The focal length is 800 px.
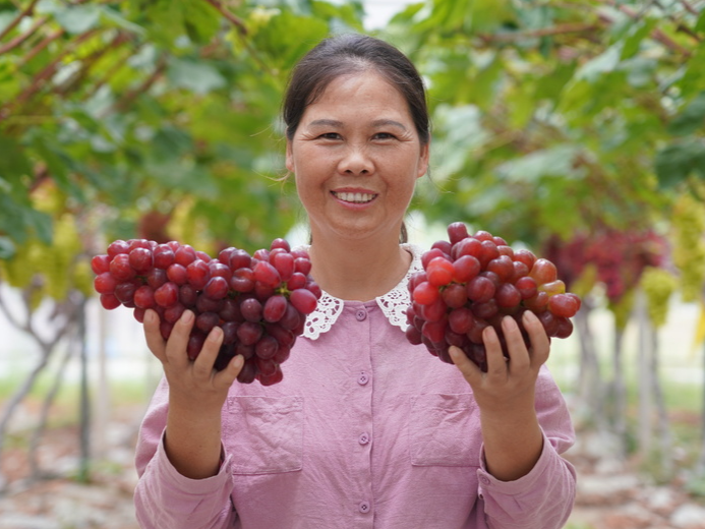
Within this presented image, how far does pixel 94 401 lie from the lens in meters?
11.5

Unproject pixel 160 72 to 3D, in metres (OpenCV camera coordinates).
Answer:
(-0.75, -0.74, 3.09)

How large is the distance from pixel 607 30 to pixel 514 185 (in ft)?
11.9

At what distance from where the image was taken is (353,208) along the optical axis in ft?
4.27

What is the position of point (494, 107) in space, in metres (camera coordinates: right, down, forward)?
(0.90, -0.99, 5.05)

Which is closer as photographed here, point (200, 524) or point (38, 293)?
point (200, 524)

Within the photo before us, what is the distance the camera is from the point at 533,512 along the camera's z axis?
1.25 meters

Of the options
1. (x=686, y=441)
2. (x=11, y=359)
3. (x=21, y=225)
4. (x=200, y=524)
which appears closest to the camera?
(x=200, y=524)

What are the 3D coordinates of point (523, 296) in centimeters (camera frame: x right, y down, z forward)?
(22, 4, 103)

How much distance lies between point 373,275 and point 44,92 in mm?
1554

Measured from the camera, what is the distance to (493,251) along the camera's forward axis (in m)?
1.04

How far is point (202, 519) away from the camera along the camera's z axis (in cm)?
128

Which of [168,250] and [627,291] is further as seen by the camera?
[627,291]

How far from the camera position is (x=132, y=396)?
12640mm

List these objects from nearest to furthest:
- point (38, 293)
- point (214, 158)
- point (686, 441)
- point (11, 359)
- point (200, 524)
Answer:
point (200, 524) → point (214, 158) → point (38, 293) → point (686, 441) → point (11, 359)

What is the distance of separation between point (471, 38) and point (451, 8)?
0.28 m

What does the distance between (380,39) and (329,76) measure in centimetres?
19

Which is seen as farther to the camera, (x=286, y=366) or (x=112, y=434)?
(x=112, y=434)

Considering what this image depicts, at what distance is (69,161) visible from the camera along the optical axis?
9.04 feet

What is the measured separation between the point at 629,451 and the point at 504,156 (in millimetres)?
4173

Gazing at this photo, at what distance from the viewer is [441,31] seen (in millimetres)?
2978

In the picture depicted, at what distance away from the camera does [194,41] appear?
2.27 metres

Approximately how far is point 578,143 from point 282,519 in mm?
3494
